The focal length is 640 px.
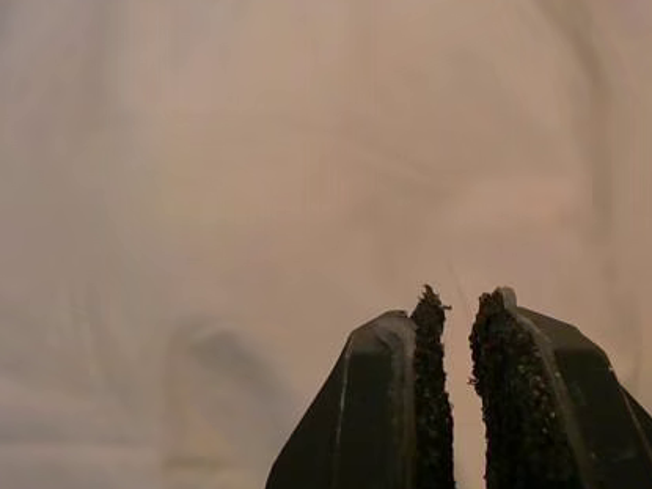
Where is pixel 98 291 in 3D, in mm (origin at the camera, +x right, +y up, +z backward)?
(-71, -15, -207)

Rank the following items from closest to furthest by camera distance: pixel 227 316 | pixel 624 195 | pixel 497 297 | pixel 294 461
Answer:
1. pixel 294 461
2. pixel 497 297
3. pixel 227 316
4. pixel 624 195

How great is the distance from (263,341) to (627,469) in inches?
5.60

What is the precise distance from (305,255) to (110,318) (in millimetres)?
63

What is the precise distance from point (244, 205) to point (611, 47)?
1.040 feet

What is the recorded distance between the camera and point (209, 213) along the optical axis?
0.678ft

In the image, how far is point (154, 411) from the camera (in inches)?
7.76

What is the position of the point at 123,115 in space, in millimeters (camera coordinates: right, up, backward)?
(-68, 43, -226)

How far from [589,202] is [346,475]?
0.316m

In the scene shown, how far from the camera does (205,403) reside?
19.4cm

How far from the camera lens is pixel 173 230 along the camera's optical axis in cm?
20.7

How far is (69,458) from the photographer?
20.2 cm

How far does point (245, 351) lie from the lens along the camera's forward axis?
193mm

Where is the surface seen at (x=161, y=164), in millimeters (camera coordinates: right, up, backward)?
(-53, 26, -216)

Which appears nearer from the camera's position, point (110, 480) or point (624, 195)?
point (110, 480)

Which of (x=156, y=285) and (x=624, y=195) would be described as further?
(x=624, y=195)

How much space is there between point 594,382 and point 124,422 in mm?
163

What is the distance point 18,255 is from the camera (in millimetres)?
218

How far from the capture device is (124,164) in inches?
8.60

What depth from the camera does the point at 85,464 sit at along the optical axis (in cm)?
20.1

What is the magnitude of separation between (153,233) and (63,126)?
0.055 metres

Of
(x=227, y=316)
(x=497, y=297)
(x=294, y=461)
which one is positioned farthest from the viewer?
(x=227, y=316)

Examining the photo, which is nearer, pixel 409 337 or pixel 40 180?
pixel 409 337
